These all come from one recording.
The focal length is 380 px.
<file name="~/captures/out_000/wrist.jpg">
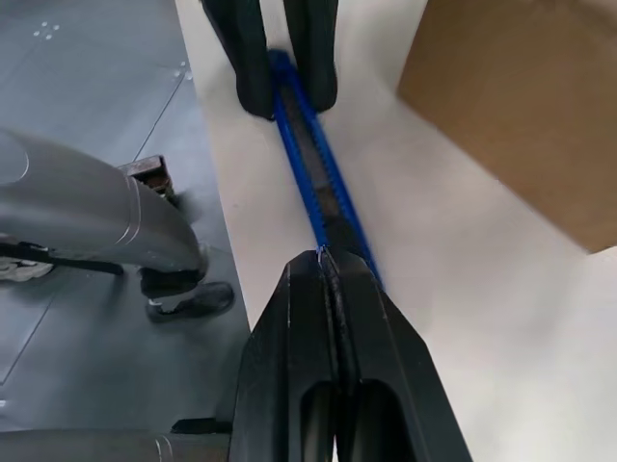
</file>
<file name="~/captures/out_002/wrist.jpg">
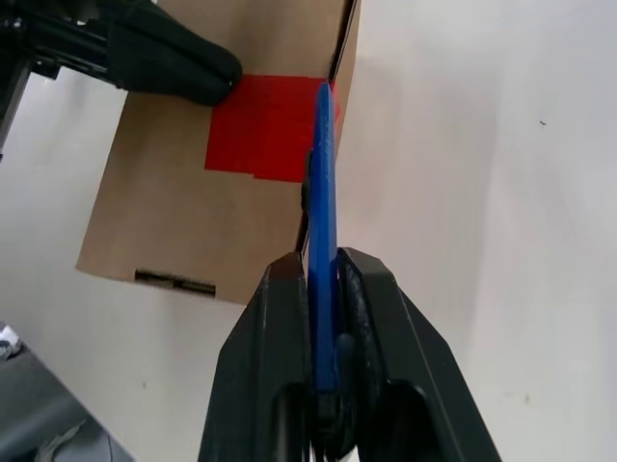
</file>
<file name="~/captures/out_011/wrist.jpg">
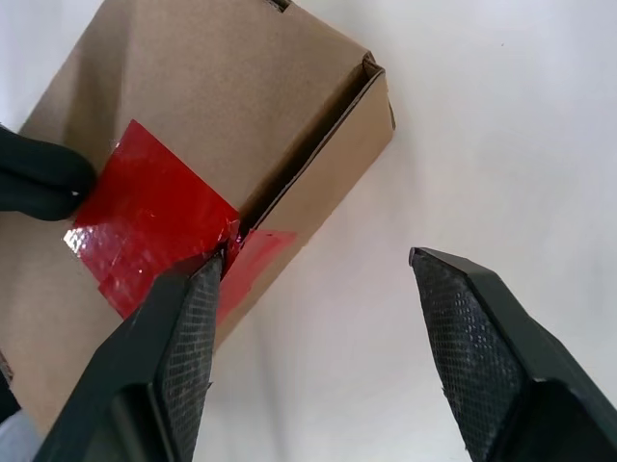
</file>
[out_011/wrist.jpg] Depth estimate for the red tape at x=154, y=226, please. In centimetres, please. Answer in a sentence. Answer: The red tape at x=154, y=226 is at a depth of 11.3 cm.
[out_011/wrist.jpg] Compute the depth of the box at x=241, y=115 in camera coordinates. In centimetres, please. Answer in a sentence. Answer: The box at x=241, y=115 lies at roughly 10.6 cm from the camera.
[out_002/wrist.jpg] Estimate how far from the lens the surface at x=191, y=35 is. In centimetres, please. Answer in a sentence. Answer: The camera is separated from the surface at x=191, y=35 by 14.3 cm.
